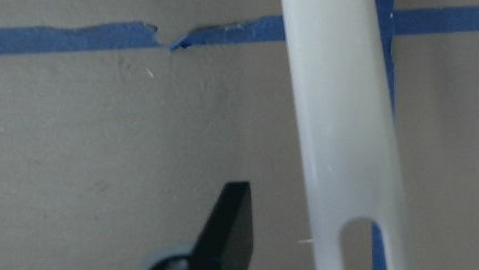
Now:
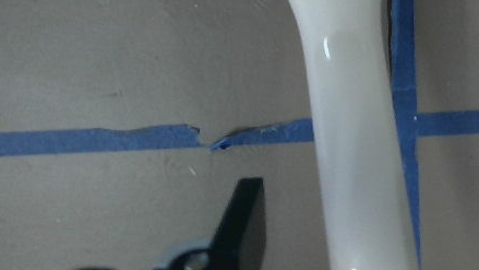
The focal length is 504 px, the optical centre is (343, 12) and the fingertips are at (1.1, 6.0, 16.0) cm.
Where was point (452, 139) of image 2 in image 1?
[430, 38]
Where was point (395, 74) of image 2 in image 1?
out of view
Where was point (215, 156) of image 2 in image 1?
[175, 57]
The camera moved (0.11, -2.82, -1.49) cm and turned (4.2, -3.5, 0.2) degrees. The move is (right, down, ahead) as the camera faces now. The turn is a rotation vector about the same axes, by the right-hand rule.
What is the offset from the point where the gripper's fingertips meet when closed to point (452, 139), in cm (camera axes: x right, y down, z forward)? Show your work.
Match in image 1: (430, 38)
Lens distortion: small
With the camera's turn undone = (430, 38) rotated by (-4.2, 3.5, -0.2) degrees = (463, 75)
Shift in y = 75 - 139 = -64 px
Pixels from centre = 75 - 12 = 63 px
Depth = (focal length * move down - pixels from centre * move ahead) / shift = (504 * (-2.82) - 63 * (-1.49)) / (-64) = (-1421.28 - (-93.87)) / (-64) = -1327.41 / (-64) = 20.7 cm
Right of the camera = (x - centre x) * depth / focal length = (452 - 343) * 20.7 / 504 = 4.5 cm
Down from the camera = (y - centre y) * depth / focal length = (139 - 12) * 20.7 / 504 = 5.2 cm
From the fingertips = (right, down, depth) - fingertips = (4.5, 5.2, 20.7) - (1.1, 6.0, 16.0) = (3.4, -0.8, 4.7) cm
Is that point where the fingertips would close? no
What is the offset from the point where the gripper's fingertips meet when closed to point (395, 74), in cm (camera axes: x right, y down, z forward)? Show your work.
Match in image 1: out of view, so can't triangulate
Depth by eye: about 20.3 cm
Right of the camera = (x - centre x) * depth / focal length = (395 - 343) * 20.3 / 504 = 2.1 cm
Down from the camera = (y - centre y) * depth / focal length = (74 - 12) * 20.3 / 504 = 2.5 cm
From the fingertips = (right, down, depth) - fingertips = (2.1, 2.5, 20.3) - (1.1, 6.0, 16.0) = (1.0, -3.5, 4.3) cm
Is that point where the fingertips would close? no
